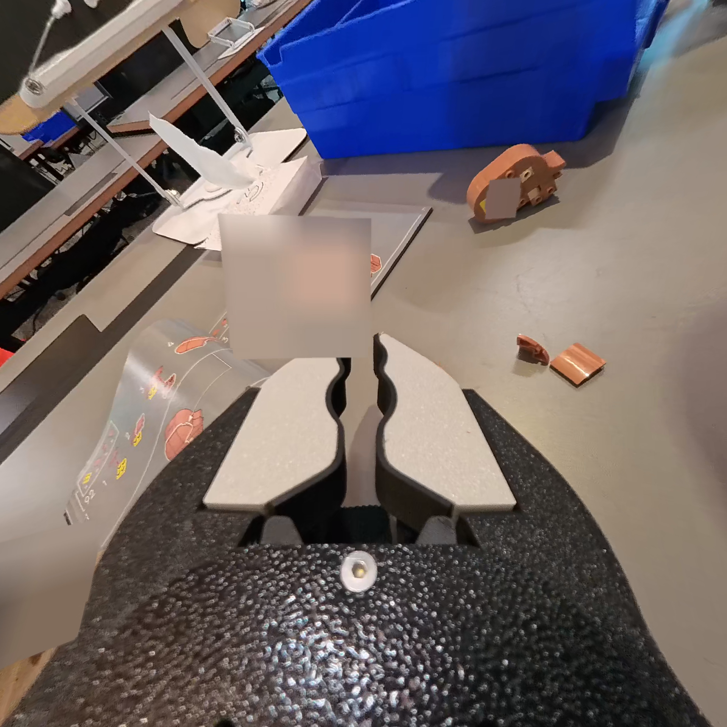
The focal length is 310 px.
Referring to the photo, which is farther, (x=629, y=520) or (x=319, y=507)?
(x=629, y=520)

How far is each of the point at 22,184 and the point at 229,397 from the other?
2.637 meters

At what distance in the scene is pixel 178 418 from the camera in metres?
0.185

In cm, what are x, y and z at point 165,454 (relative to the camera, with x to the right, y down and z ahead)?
(-12.2, 5.6, 18.8)

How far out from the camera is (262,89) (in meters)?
2.047

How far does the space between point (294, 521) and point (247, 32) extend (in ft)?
6.917

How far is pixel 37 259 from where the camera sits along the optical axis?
112.2 centimetres

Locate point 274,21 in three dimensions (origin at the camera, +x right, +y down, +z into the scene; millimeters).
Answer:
(-407, -1563, 1393)

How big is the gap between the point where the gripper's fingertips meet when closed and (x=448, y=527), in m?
0.096

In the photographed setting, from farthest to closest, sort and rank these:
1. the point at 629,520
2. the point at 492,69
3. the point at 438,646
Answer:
the point at 492,69, the point at 629,520, the point at 438,646

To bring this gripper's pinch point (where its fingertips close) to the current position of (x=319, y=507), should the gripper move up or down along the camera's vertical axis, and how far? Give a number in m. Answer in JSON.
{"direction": "down", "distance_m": 0.045}

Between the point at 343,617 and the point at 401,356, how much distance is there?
7.9cm

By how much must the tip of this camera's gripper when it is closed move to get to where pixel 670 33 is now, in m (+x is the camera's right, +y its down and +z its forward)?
(0.251, -0.258, 0.106)

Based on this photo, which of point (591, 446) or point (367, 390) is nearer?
point (591, 446)

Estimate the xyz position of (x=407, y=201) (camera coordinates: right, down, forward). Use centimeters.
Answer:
(3.8, -14.1, 26.5)

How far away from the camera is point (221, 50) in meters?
1.452

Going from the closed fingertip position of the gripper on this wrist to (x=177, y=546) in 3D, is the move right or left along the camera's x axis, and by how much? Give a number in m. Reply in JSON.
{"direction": "left", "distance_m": 0.033}

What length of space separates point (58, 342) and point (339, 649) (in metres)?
0.500

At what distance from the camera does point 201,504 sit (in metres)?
0.062

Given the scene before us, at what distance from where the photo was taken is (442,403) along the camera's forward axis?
0.291 feet

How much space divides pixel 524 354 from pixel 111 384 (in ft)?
1.144

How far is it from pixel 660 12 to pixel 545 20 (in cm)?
10.1

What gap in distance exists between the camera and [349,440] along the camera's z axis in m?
0.176

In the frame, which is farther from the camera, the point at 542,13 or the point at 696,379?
the point at 542,13

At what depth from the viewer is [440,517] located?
6.2 cm

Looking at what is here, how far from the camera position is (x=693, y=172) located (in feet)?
0.594

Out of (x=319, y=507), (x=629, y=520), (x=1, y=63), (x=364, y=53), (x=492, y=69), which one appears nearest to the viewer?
(x=319, y=507)
